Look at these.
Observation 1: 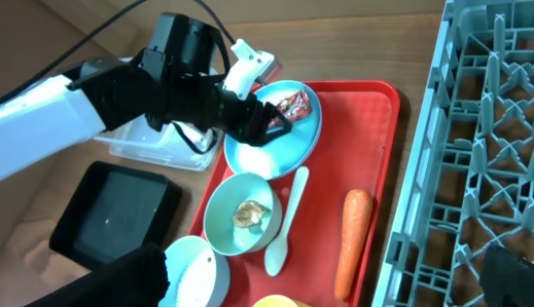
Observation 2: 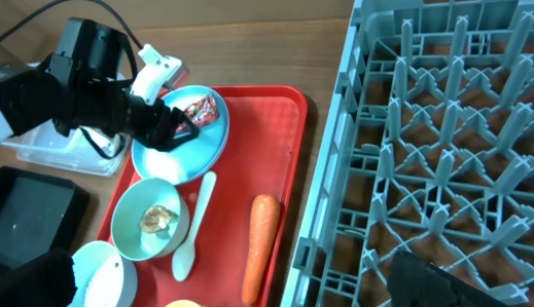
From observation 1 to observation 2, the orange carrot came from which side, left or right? Right
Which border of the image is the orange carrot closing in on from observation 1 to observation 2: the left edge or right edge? Left edge
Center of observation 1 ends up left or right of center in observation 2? Left
